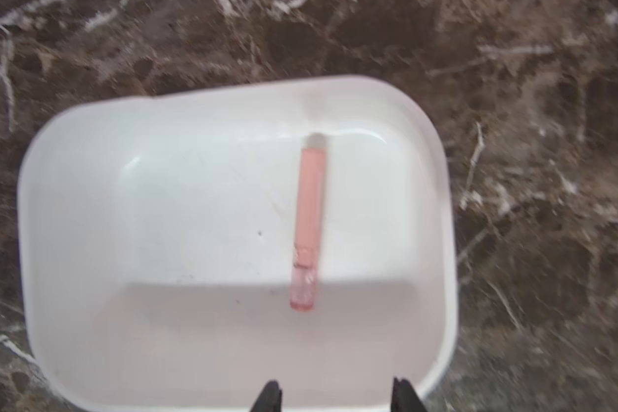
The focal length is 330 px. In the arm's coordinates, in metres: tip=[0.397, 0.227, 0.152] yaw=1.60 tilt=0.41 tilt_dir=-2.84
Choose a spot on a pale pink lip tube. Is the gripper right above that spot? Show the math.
Pale pink lip tube: at (308, 233)
Spot straight below the gripper: (360, 243)
Error right in the picture ≈ -0.036 m
Error up in the picture ≈ 0.007 m
Picture right, in the arm's axes = (cos(yaw), sin(yaw)) = (cos(1.60), sin(1.60)) = (-0.029, 1.000)
Picture up, in the arm's axes = (-sin(yaw), cos(yaw)) = (-1.000, -0.029)
Move = error right × picture right + error up × picture up = -0.036 × (-0.029, 1.000) + 0.007 × (-1.000, -0.029) = (-0.006, -0.036) m
New position = tip + move = (0.397, 0.227) + (-0.006, -0.036) = (0.391, 0.191) m
Distance to move = √((-0.006)² + (-0.036)²) = 0.036 m
Lined up (within 0.02 m)? 0.036 ≥ 0.02, so no
